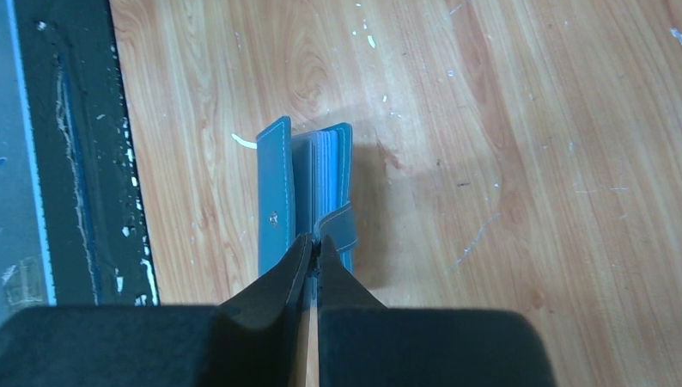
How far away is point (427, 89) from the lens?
0.720ft

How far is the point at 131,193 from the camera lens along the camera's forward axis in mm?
300

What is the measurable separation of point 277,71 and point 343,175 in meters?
0.108

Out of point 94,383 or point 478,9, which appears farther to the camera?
point 478,9

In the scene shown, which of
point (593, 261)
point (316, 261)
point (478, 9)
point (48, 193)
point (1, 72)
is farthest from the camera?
point (1, 72)

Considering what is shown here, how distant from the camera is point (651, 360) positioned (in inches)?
7.05

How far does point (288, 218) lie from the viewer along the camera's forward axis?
18.7 centimetres

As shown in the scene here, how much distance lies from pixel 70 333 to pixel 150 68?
1.045ft

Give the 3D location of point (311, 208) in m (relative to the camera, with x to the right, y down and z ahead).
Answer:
(-0.016, 0.008, 0.194)

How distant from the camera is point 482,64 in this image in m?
0.209

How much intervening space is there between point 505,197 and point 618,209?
2.03 inches

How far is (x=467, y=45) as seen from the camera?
0.212 m

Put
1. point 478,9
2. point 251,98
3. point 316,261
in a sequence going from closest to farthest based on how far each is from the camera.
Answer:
1. point 316,261
2. point 478,9
3. point 251,98

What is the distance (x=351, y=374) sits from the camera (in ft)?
0.098

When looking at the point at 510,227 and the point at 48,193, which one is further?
the point at 48,193

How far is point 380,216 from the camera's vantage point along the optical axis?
0.744 feet

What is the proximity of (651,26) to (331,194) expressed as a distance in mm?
176

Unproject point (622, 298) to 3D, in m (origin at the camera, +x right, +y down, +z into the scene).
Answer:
(0.138, 0.052, 0.183)

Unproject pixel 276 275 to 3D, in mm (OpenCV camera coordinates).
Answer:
(-18, 22, 99)

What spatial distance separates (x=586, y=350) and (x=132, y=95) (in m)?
0.359

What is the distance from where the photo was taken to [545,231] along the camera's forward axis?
7.71 inches

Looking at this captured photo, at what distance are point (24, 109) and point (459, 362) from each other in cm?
46.1

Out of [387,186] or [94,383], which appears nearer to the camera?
[94,383]
